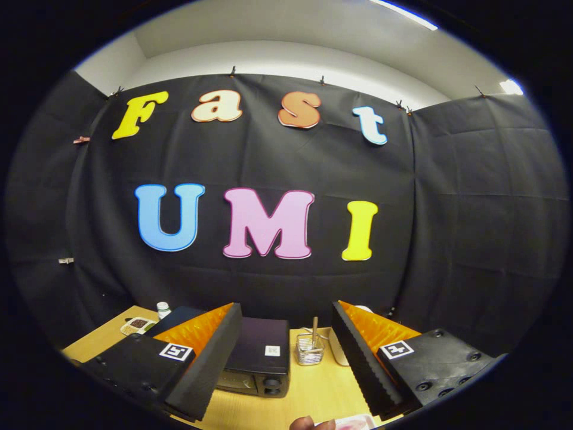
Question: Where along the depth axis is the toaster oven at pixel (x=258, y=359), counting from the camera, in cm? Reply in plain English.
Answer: Depth: 27.4 centimetres.

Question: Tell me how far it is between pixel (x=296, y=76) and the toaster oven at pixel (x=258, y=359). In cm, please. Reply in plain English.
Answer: 135.0 centimetres

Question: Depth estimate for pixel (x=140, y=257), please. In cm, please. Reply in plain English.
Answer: Estimated at 68.1 centimetres.

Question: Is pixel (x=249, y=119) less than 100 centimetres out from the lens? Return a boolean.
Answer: true

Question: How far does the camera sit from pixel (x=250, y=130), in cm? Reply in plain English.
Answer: That's 77.2 centimetres.

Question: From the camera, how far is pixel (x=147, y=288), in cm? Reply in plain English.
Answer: That's 67.9 centimetres.

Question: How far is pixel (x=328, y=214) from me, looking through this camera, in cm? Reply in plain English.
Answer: I'd say 80.9 centimetres.

